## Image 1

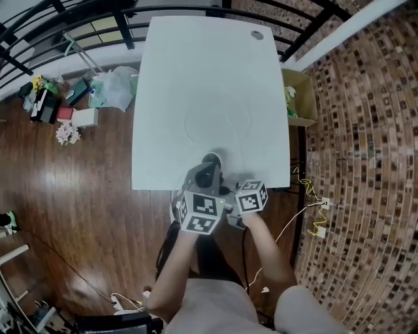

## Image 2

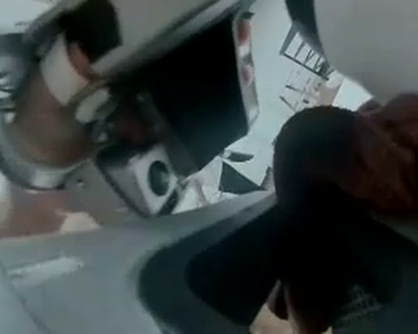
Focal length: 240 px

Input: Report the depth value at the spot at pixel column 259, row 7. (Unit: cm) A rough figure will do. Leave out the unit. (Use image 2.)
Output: 400
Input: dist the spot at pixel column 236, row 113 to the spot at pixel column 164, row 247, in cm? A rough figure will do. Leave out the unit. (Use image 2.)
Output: 8
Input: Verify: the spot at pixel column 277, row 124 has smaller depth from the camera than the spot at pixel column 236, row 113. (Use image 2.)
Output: nope
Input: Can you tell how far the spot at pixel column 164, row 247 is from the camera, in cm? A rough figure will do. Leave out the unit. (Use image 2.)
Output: 8
